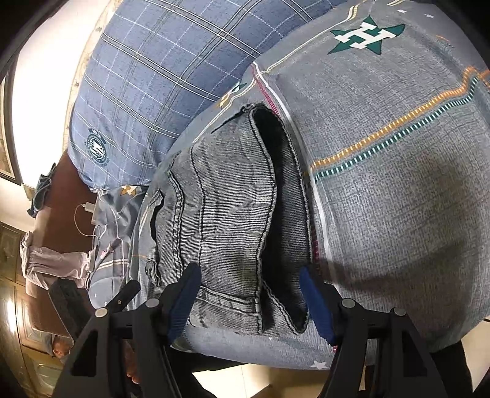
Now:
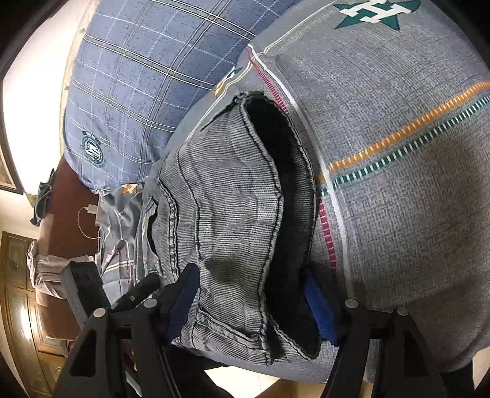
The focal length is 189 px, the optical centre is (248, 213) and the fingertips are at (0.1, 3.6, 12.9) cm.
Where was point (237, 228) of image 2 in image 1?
[236, 211]
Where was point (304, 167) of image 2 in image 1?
[292, 164]
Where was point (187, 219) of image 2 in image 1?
[192, 207]
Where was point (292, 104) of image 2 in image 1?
[287, 116]
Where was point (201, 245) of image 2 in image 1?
[204, 227]
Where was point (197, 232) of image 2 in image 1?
[202, 216]
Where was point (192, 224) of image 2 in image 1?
[197, 210]
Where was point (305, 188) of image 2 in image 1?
[293, 179]
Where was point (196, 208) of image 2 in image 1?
[202, 197]
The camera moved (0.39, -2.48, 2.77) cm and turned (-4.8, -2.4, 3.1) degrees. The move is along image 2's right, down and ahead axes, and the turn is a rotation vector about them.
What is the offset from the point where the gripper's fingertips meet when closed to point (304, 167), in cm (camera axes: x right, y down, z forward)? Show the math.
Match in image 1: (292, 164)
Lens distortion: small
Without the rotation = (292, 164) rotated by (4.8, 2.4, -3.1) degrees = (298, 143)
Shift in y = 143 − 167 = -24 px
Pixels from centre = 143 − 213 = -70 px
Depth = (focal length × move down − pixels from centre × move ahead) ÷ shift = (189 × (-2.48) − (-70) × 2.77) ÷ (-24) = (-468.72 − (-193.9)) ÷ (-24) = -274.82 ÷ (-24) = 11.5 cm
Right of the camera ≈ 3.6 cm
Down from the camera ≈ -3.0 cm
Offset = (right, down, depth) − fingertips = (3.6, -3.0, 11.5) − (0.1, 3.6, 12.9) = (3.5, -6.6, -1.4) cm
Is that point where the fingertips would close? no
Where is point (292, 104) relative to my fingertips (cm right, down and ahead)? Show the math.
Match in image 1: (287, 116)
Lens distortion: too large to triangulate
Depth by eye ≈ 14.3 cm
Right of the camera ≈ 3.8 cm
Down from the camera ≈ -9.6 cm
Offset = (right, down, depth) − fingertips = (3.8, -9.6, 14.3) − (0.1, 3.6, 12.9) = (3.7, -13.2, 1.4) cm
Is that point where the fingertips would close? no
